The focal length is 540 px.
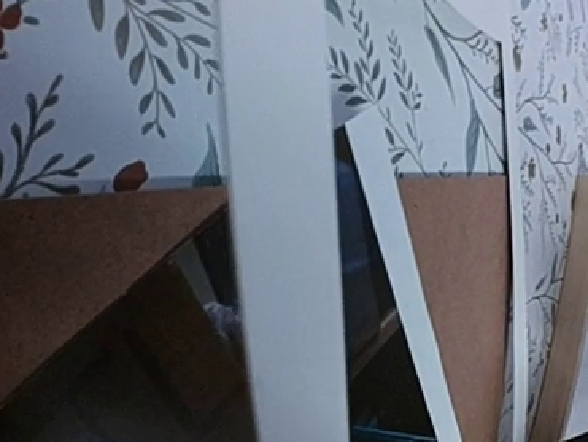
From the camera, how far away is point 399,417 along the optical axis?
21.3 cm

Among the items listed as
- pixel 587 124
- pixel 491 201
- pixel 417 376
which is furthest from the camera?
pixel 587 124

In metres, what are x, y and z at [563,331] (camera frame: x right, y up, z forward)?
(0.212, -0.089, 0.387)

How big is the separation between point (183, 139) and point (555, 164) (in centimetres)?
32.4

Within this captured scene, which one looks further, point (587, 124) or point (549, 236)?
point (587, 124)

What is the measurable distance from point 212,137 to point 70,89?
1.60 inches

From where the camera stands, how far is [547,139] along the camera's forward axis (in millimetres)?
352

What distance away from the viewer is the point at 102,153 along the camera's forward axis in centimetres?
11.5

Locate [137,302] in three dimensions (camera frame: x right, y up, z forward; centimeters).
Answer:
(-3.7, -1.9, 12.2)

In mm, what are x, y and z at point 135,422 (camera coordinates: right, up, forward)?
(-39, -48, 122)

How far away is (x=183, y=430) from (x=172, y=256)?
0.046 meters

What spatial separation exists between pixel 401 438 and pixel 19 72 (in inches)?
7.78

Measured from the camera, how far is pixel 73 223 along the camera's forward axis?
0.109 metres

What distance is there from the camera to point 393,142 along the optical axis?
20.0cm

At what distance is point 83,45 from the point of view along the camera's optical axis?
10.8cm

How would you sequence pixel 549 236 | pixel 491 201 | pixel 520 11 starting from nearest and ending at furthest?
pixel 491 201, pixel 520 11, pixel 549 236

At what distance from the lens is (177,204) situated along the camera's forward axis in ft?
0.423

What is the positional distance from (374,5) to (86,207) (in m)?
0.128

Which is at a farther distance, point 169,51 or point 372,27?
point 372,27

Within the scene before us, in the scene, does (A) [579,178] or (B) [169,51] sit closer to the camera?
(B) [169,51]

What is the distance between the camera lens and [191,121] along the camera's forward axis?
13.2 cm

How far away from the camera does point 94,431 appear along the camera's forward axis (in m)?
0.114

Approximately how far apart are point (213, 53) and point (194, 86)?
0.011 m
